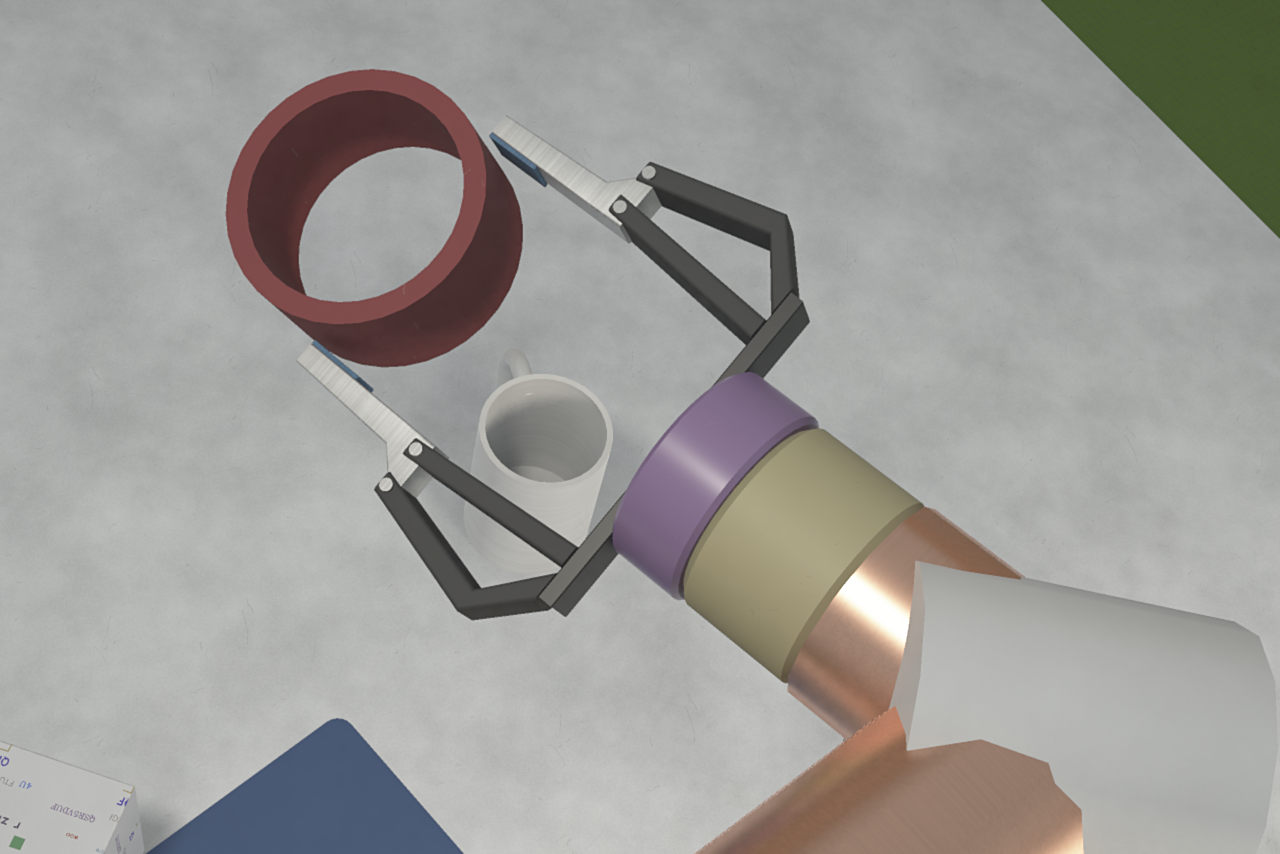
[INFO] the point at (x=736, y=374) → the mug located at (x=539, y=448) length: 41 centimeters
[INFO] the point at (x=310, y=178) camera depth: 69 centimeters
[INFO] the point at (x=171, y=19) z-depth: 116 centimeters
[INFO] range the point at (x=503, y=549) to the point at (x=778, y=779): 18 centimeters
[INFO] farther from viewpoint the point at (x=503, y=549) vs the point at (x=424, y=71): the point at (x=424, y=71)
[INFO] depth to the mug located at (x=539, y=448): 101 centimeters
